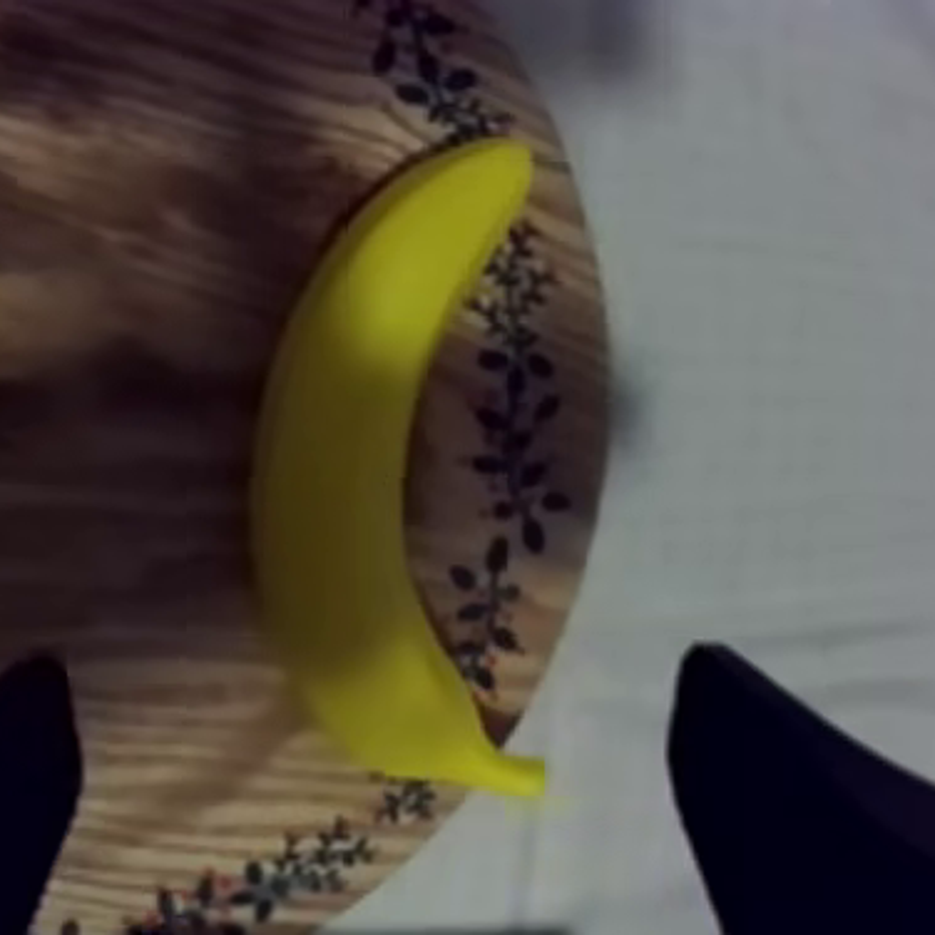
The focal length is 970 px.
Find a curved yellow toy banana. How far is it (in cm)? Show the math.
Pixel: (376, 680)
Opposite edges: (386, 187), (400, 774)
Size in pixels = sqrt((400 - 386)**2 + (774 - 187)**2) = 587 px
Real size ~ 12.6 cm
Depth = focal length * real size / size in pixels = 970 * 12.6 / 587 = 20.8 cm
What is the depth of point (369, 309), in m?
0.182
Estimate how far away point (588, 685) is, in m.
0.255
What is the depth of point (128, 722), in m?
0.215
